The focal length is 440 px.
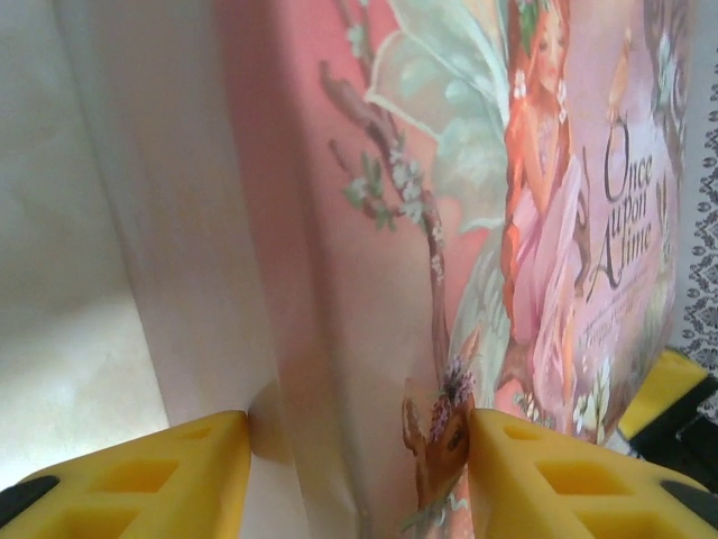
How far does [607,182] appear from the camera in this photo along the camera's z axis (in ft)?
0.455

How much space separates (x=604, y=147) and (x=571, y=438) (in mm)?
94

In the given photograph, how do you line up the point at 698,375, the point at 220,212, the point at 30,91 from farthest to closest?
1. the point at 698,375
2. the point at 30,91
3. the point at 220,212

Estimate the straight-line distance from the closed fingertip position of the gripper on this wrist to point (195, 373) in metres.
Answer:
0.039

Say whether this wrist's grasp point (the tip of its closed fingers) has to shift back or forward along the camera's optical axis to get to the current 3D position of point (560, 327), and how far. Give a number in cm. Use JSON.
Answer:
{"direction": "forward", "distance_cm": 2.8}

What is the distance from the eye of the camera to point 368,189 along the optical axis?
62mm

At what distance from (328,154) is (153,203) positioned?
0.165 feet

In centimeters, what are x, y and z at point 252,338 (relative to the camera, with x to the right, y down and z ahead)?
(-1.7, 1.1, 7.4)

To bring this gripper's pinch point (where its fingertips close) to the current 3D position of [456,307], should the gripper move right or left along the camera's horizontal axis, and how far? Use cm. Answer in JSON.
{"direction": "right", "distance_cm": 1.8}

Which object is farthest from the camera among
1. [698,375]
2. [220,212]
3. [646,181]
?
[698,375]

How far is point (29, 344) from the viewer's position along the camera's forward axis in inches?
4.15

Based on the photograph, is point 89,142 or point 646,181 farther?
point 646,181

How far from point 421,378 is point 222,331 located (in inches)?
1.47

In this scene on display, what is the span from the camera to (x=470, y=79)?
75mm

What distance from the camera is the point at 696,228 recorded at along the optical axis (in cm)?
60.3

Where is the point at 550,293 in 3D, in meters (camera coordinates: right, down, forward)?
(0.051, 0.005, 0.113)

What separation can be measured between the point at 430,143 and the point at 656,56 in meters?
0.148

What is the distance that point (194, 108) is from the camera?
2.61 inches

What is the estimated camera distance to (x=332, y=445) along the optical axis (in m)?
0.067

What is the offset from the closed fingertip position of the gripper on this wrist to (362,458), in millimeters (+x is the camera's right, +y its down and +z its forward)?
(1, -6, -27)

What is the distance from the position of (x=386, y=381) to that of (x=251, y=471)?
4.2 cm

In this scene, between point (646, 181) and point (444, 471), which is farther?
point (646, 181)

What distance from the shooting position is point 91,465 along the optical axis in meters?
0.068

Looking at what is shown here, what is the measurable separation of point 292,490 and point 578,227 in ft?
0.333

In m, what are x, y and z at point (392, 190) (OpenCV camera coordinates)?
(0.006, -0.012, 0.065)

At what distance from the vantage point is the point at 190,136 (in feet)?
0.229
